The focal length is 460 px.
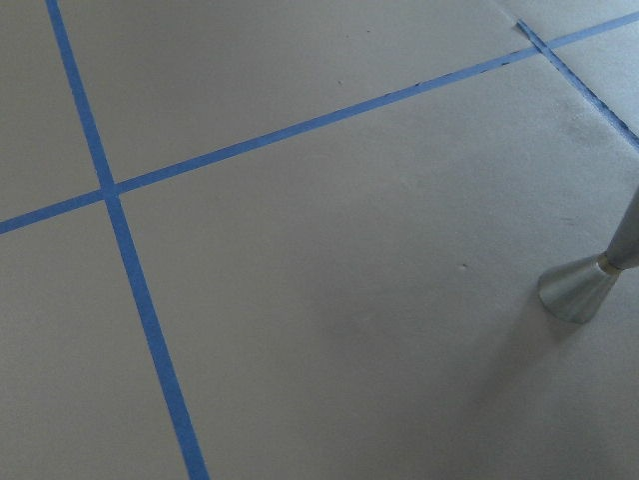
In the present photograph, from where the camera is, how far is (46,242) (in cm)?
32.0

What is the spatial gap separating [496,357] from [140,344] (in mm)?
225

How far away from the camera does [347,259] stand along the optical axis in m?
0.323

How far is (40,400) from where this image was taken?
0.894 ft

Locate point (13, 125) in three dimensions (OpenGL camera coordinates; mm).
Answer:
(-243, 93, -366)

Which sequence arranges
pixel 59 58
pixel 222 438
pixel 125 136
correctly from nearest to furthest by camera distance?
1. pixel 222 438
2. pixel 125 136
3. pixel 59 58

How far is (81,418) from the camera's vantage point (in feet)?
0.883

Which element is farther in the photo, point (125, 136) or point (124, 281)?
point (125, 136)

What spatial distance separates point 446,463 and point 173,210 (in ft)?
0.799

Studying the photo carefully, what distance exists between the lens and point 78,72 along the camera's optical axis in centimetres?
39.5

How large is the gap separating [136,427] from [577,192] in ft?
1.145

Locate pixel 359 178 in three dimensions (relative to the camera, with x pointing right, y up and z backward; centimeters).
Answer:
(3.1, 4.9, -35.5)

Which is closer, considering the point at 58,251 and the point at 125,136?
the point at 58,251

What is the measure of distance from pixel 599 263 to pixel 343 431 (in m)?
0.181

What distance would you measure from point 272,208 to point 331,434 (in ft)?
0.521

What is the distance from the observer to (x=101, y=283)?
308 mm

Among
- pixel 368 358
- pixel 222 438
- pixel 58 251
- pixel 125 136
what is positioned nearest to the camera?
pixel 222 438

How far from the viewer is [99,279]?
1.014ft

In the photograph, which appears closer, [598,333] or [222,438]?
[222,438]

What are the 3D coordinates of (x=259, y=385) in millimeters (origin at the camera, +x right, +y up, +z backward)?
(-37, -87, -282)

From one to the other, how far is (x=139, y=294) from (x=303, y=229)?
0.118 m

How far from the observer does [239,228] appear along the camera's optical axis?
331 mm

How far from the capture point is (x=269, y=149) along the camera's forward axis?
36.5 cm
